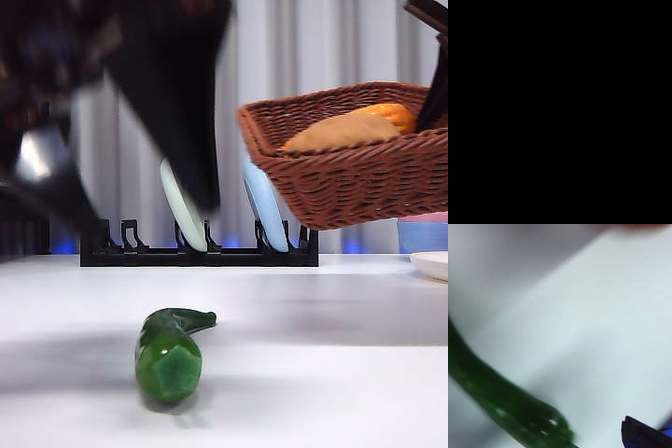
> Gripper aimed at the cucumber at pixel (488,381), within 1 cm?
No.
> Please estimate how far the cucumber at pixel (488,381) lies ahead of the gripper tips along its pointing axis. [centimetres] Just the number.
6
